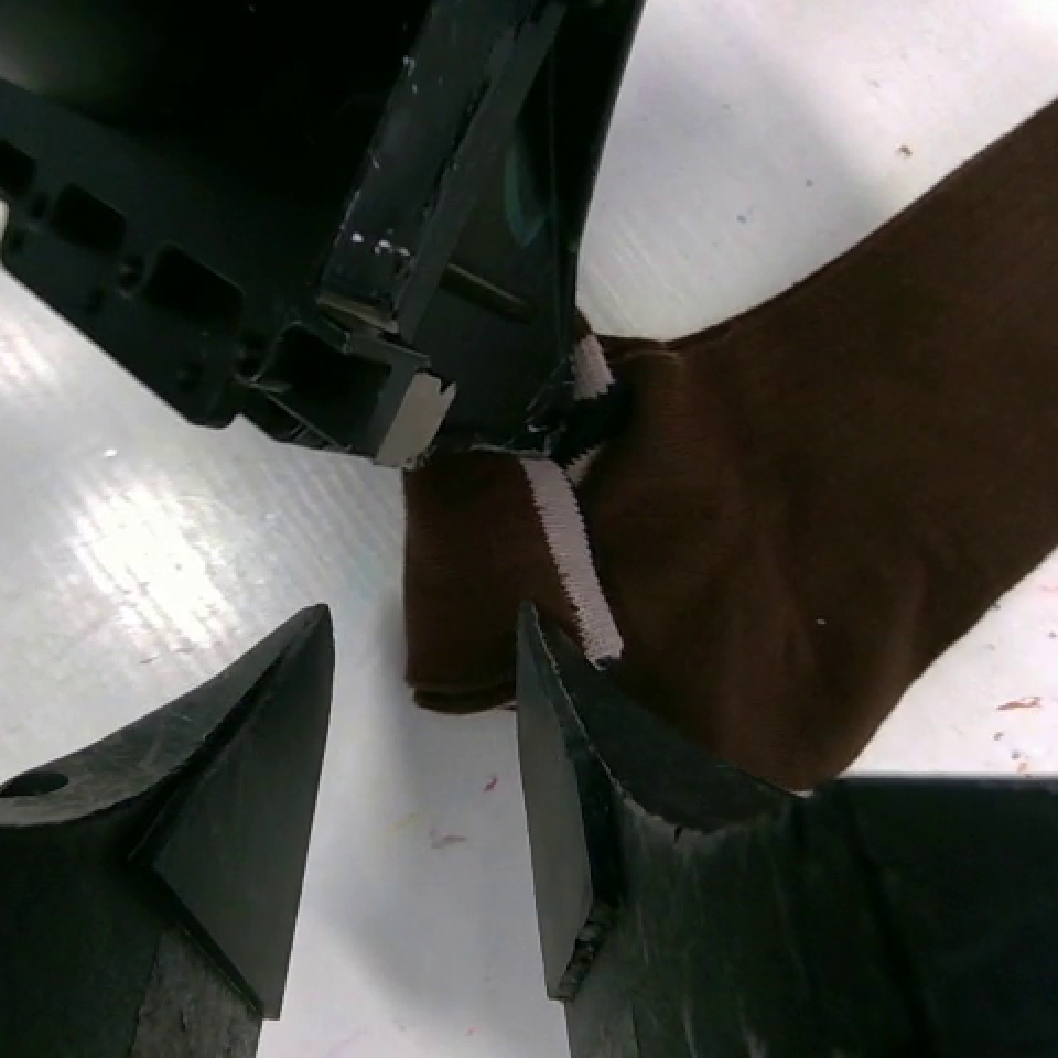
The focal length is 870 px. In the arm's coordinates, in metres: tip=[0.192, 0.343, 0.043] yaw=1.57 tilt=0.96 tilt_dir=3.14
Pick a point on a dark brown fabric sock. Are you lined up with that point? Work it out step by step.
Dark brown fabric sock: pixel (854, 461)
Where the gripper would land if it went straight down: (425, 628)
Error right in the image ≈ 0.089 m
Error up in the image ≈ 0.034 m
Image right, in the arm's axes = (cos(yaw), sin(yaw)) = (cos(1.57), sin(1.57)) = (0.001, 1.000)
Image up, in the arm's axes = (-sin(yaw), cos(yaw)) = (-1.000, 0.001)
Move = error right × image right + error up × image up = 0.089 × (0.001, 1.000) + 0.034 × (-1.000, 0.001) = (-0.034, 0.089) m
New position = tip + move = (0.192, 0.343) + (-0.034, 0.089) = (0.158, 0.432) m
Length of the move = √((-0.034)² + 0.089²) = 0.095 m
Lined up (within 0.02 m)? 0.095 ≥ 0.02, so no
